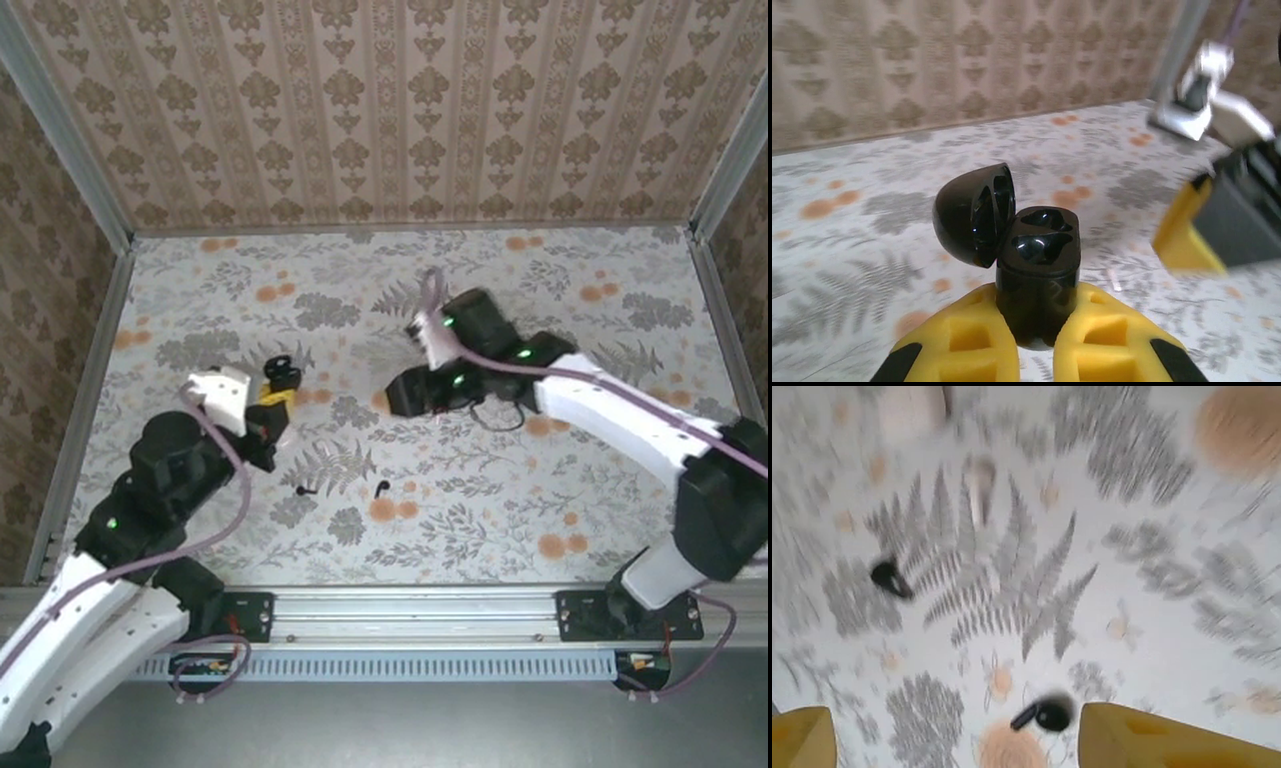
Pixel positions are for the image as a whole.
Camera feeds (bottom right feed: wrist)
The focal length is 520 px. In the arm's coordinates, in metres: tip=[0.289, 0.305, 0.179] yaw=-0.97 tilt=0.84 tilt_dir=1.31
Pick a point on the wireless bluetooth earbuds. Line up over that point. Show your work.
Wireless bluetooth earbuds: at (1043, 715)
Going straight down, the gripper lands at: (1175, 660)
Gap right in the picture ≈ -0.063 m
Gap up in the picture ≈ -0.027 m
Picture right, in the arm's axes = (cos(yaw), sin(yaw)) = (cos(-0.97), sin(-0.97)) = (0.565, -0.825)
Picture up, in the arm's axes = (-sin(yaw), cos(yaw)) = (0.825, 0.565)
Move = gap right × picture right + gap up × picture up = -0.063 × (0.565, -0.825) + (-0.027) × (0.825, 0.565) = (-0.058, 0.037) m
New position = tip + move = (0.289, 0.305) + (-0.058, 0.037) = (0.231, 0.342) m
Length of the move = √((-0.058)² + 0.037²) = 0.069 m
Lined up to begin with (within 0.02 m)? 0.069 ≥ 0.02, so no
